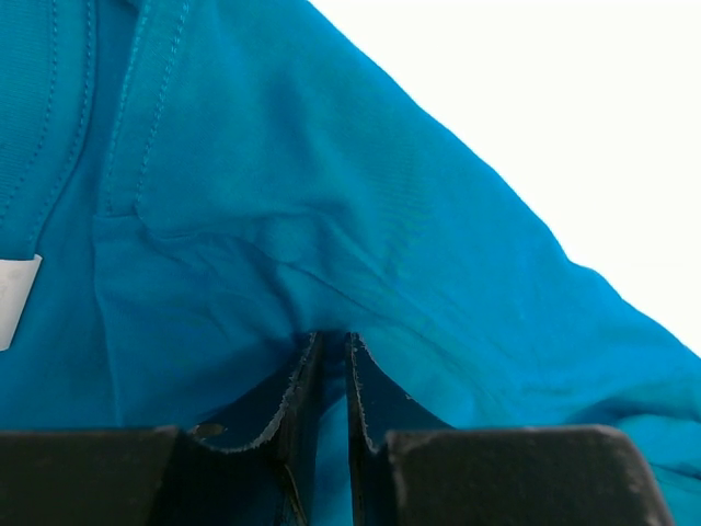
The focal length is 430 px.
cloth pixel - 329,219
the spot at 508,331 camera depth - 18.7 cm.
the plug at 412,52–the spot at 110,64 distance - No plug in view.
